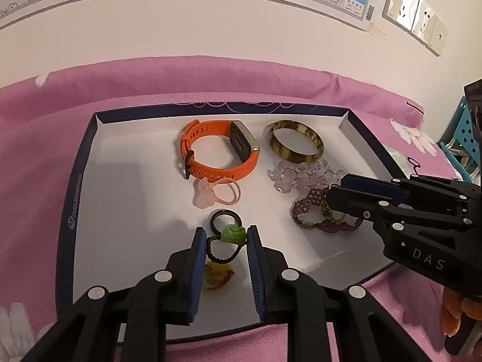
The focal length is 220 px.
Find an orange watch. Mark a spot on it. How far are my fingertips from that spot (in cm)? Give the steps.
Where the fingertips would meet: at (224, 234), depth ≈ 13.1 cm
Orange watch: at (244, 143), depth ≈ 18.6 cm
Forward = object depth - fingertip depth = 18.6 - 13.1 = 5.5 cm
Right of the fingertips ≈ 1.6 cm
Down from the fingertips ≈ -6.3 cm
Total distance = √(forward² + right² + down²) = √(5.5² + 1.6² + (-6.3)²) = 8.5 cm
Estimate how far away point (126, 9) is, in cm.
19.0
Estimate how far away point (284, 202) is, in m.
0.17
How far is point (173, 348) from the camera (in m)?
0.10
